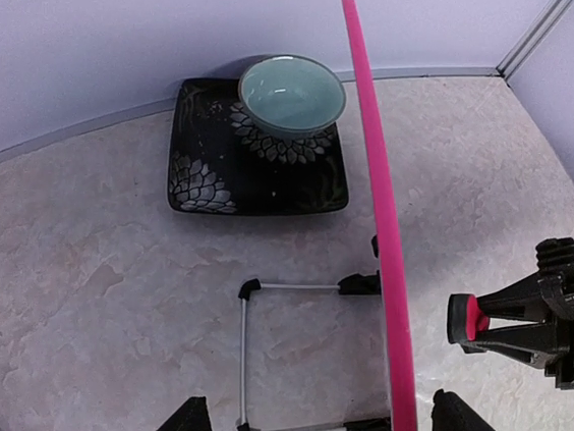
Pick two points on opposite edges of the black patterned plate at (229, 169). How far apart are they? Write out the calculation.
Actual size ≈ 19.6 cm
Edges: (170, 144), (341, 151)
Size in the image = √((341 - 170)² + (151 - 144)²) = 171 px
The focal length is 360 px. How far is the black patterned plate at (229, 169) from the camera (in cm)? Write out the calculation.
Depth = focal length × actual size / size in the image = 360 × 19.6 / 171 = 41.3 cm
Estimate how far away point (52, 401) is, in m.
0.251
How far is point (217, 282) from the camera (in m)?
0.344
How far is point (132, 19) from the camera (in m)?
0.302
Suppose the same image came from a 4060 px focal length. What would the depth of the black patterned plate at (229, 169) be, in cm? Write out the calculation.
Depth = focal length × actual size / size in the image = 4060 × 19.6 / 171 = 465.4 cm
